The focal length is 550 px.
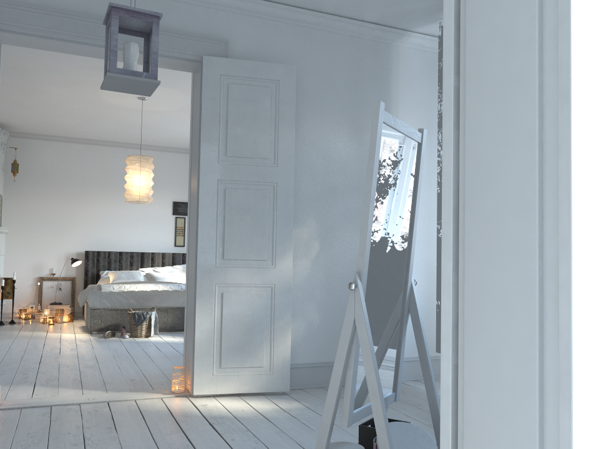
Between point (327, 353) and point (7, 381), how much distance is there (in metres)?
2.40

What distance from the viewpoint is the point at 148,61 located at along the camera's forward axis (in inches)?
96.9

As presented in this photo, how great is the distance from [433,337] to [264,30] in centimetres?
276

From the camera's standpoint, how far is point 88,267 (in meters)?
8.61

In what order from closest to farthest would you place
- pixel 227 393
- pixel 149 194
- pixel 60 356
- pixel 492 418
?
pixel 492 418, pixel 227 393, pixel 60 356, pixel 149 194

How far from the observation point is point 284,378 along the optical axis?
152 inches

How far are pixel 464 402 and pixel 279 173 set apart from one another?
9.37 feet

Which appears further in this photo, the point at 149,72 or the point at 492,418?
the point at 149,72

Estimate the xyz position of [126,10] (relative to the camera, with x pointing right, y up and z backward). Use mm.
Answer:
(-752, 931, -2428)

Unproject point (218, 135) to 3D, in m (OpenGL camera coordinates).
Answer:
(-0.56, 0.62, -3.85)

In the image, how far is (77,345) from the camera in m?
5.87

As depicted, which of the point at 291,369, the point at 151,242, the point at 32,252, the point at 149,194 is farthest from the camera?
the point at 151,242

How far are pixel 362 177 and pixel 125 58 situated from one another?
92.6 inches

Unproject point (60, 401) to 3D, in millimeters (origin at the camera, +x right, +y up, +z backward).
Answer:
(-1519, -1129, -3489)

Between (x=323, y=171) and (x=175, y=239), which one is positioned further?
(x=175, y=239)

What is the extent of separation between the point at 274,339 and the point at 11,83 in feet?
14.4

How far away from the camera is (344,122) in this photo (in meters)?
4.34

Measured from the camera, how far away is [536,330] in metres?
1.05

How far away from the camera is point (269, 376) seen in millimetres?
3825

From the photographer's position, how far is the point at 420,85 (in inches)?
183

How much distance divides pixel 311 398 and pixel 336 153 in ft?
6.02

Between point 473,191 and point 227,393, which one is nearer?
point 473,191

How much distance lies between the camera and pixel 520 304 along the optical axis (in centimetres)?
109
